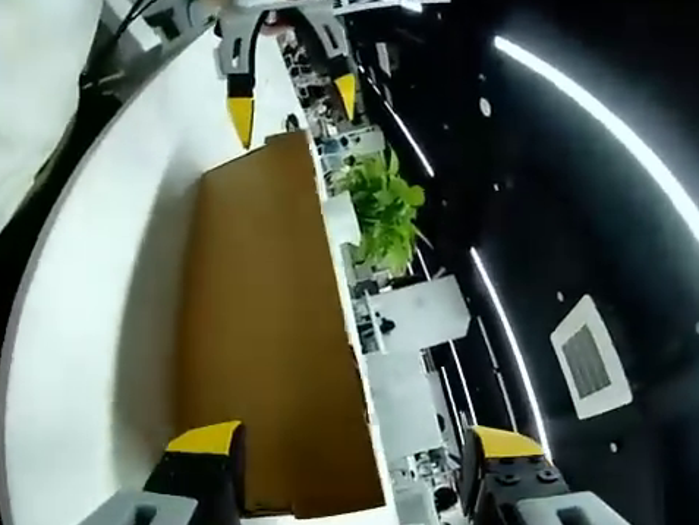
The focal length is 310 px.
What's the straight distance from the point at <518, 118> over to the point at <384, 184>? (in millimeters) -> roughly 2566 mm
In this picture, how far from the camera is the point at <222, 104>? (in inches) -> About 14.9 in.
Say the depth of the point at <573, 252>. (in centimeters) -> Estimated at 223.1 cm.
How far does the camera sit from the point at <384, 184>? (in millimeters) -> Around 884 mm.
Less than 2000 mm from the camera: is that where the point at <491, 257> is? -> No.
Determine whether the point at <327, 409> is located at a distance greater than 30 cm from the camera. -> No.
